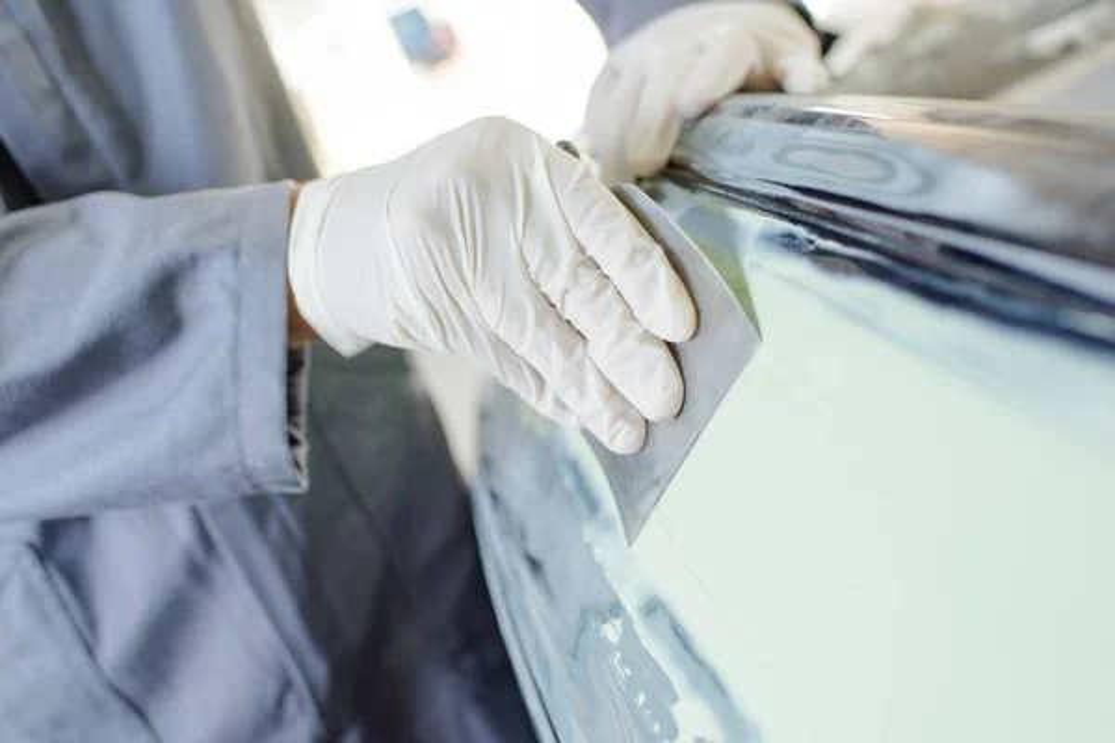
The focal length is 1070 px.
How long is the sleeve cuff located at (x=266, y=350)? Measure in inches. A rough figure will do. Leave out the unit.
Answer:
6
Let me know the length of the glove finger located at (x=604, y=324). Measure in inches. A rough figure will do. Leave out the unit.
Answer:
4
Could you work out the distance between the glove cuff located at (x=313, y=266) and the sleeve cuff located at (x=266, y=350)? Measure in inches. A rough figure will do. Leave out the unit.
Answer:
2
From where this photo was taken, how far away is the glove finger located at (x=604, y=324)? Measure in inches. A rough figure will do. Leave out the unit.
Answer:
18
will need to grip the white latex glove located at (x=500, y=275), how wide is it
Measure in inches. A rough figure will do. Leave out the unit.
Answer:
4
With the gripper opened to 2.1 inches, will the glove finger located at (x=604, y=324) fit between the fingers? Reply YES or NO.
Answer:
YES
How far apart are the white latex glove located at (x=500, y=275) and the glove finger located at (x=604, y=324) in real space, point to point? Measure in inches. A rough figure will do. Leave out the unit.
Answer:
2
